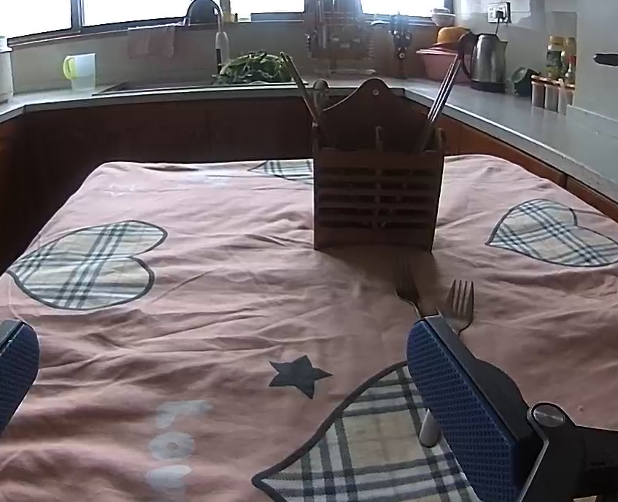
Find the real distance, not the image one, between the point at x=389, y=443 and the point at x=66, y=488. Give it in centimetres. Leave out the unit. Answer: 19.7
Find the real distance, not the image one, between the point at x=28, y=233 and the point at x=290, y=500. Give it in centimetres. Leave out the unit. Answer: 163.6
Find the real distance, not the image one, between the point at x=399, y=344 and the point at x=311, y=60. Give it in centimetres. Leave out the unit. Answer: 179.2
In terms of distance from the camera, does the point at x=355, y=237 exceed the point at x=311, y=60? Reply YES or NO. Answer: NO
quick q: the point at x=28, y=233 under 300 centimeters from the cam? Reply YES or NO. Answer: YES
